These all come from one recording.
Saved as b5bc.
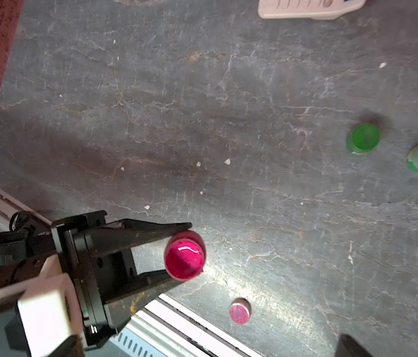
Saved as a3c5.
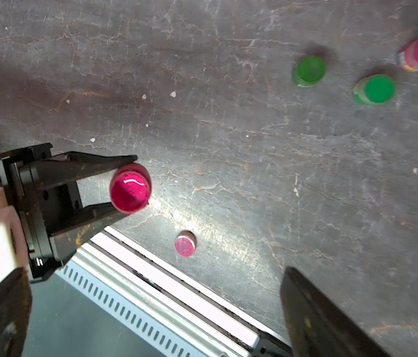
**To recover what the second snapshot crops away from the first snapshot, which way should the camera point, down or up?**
Up.

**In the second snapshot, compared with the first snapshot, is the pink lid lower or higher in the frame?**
Higher.

